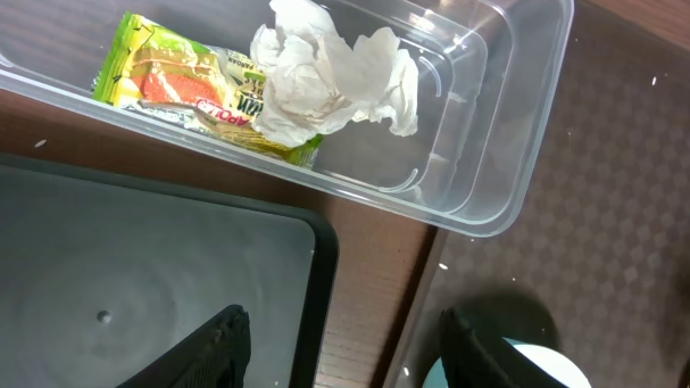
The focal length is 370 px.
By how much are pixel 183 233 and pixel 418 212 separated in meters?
0.158

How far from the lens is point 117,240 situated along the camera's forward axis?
0.234 m

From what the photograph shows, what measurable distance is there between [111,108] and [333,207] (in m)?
0.143

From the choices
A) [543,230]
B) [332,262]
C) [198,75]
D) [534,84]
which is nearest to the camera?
[534,84]

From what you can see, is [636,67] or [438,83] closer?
[438,83]

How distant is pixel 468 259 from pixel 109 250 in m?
0.246

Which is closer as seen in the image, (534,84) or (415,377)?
(534,84)

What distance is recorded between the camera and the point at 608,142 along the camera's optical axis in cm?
29.4

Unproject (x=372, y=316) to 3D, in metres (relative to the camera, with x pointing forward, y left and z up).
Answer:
(0.265, -0.020, -0.088)

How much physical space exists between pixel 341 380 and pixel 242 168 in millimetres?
164

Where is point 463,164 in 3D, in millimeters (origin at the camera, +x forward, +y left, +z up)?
(270, -86, 22)

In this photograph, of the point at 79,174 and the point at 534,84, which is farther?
the point at 79,174

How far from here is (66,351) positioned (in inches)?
9.03

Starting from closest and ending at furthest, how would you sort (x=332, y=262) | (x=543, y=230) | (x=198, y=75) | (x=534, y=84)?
(x=534, y=84)
(x=198, y=75)
(x=332, y=262)
(x=543, y=230)

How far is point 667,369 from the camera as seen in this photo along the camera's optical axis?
1.001ft

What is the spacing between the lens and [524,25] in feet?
0.634

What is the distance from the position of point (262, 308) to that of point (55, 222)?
0.140 meters

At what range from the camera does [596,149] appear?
0.960 ft

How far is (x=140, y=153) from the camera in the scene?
0.238 meters

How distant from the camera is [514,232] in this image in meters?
0.281

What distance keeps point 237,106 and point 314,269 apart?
119 mm

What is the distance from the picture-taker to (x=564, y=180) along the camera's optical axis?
0.288 meters

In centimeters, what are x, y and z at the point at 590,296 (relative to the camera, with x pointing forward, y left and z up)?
(29.2, -19.6, -8.2)
